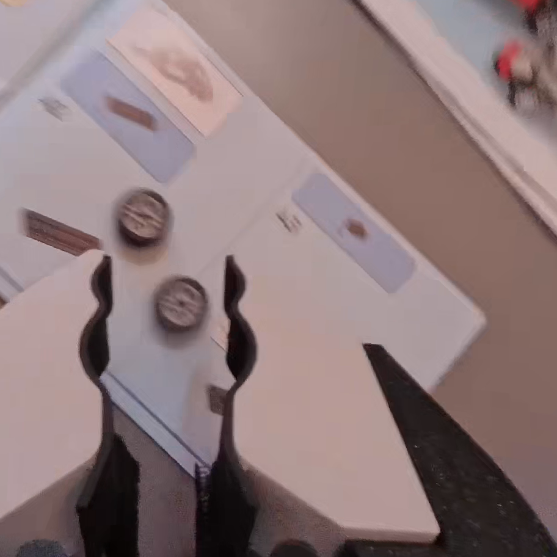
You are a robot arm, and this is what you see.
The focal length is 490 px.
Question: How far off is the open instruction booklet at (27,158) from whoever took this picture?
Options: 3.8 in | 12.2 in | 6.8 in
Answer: 6.8 in

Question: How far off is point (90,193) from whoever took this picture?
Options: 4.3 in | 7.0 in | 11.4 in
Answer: 7.0 in

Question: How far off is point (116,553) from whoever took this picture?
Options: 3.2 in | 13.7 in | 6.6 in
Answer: 6.6 in

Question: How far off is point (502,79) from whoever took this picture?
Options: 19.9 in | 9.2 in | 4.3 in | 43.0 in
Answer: 9.2 in

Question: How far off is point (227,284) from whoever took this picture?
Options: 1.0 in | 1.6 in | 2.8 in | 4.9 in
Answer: 4.9 in

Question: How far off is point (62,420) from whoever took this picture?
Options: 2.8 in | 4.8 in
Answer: 2.8 in

